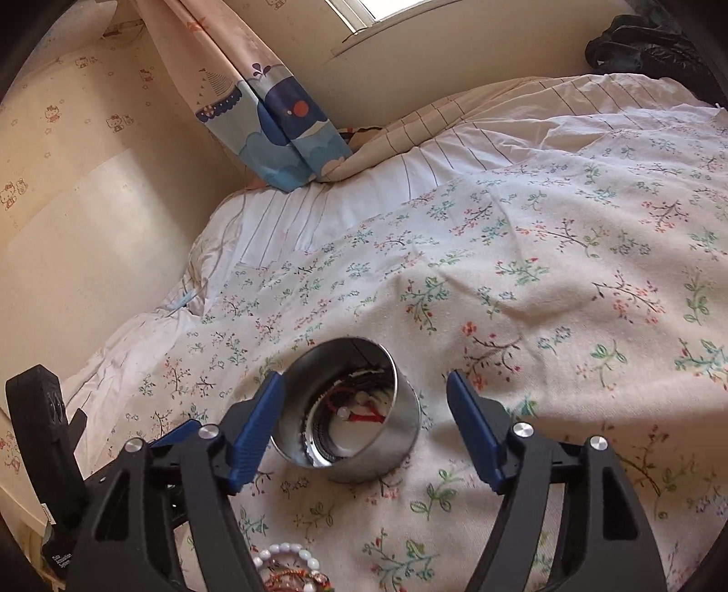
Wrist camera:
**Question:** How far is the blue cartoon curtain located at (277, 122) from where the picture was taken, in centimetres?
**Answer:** 72.1 centimetres

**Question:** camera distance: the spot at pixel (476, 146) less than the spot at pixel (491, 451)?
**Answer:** no

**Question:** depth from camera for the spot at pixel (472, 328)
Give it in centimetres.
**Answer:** 17.4 centimetres

